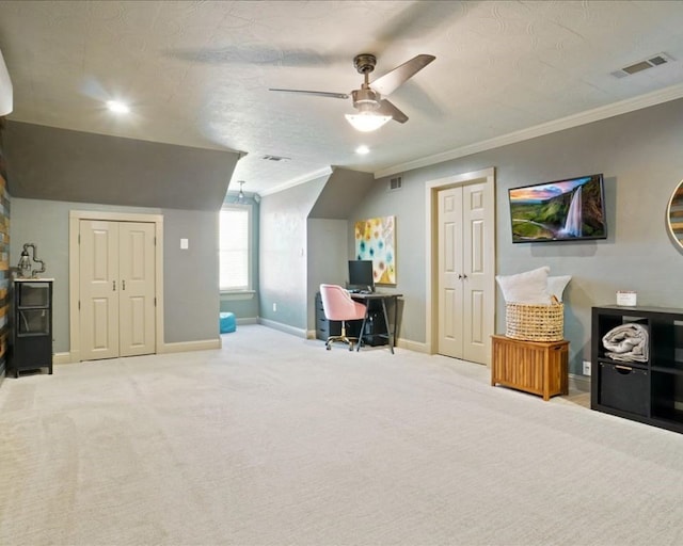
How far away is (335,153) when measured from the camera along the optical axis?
5336 mm

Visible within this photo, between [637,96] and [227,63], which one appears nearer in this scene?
[227,63]

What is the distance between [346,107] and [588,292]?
8.79 feet

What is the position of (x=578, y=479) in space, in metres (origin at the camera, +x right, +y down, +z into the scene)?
(1.27, 1.10, 2.38)

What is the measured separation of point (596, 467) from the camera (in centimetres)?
252

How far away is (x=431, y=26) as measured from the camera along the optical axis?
2.48 metres

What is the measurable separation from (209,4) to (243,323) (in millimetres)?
6625

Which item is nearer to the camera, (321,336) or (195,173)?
(195,173)

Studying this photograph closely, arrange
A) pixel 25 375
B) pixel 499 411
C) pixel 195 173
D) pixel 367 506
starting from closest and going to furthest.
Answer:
pixel 367 506
pixel 499 411
pixel 25 375
pixel 195 173

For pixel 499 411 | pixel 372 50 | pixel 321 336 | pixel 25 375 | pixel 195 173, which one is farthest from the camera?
pixel 321 336

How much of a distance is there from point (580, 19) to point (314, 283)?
199 inches

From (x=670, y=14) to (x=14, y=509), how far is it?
161 inches

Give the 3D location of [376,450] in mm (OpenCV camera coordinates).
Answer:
(213, 1094, 2744)

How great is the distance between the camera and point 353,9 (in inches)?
90.4

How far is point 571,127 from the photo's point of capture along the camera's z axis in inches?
160

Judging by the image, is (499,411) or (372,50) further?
(499,411)

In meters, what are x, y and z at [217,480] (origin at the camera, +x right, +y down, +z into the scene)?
(-0.66, 1.10, 2.36)

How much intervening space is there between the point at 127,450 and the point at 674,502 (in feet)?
9.76

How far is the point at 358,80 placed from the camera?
3.20 m

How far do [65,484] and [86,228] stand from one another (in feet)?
12.4

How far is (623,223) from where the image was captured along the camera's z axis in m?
3.72

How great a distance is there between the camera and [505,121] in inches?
163

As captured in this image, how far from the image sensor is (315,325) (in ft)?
22.7
